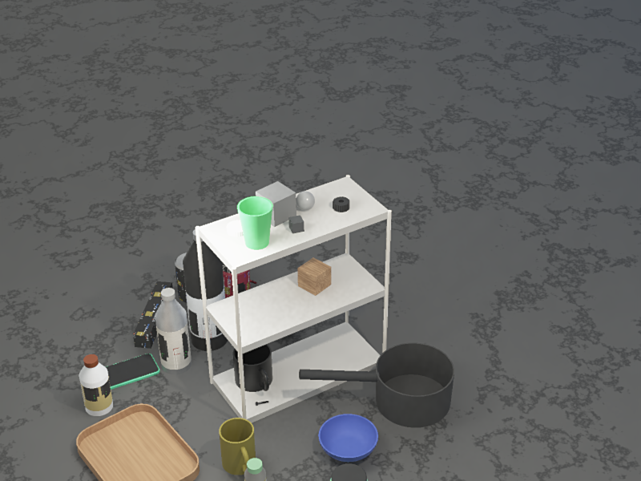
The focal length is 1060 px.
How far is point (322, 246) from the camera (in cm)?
280.9
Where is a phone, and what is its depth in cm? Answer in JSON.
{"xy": [131, 370], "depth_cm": 241.4}
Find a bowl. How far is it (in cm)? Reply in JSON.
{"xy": [348, 437], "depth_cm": 224.8}
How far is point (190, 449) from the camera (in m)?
2.20
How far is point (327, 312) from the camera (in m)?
2.24
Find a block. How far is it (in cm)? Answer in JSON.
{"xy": [314, 276], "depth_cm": 225.9}
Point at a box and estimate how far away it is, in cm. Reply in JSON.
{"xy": [147, 317], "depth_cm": 251.6}
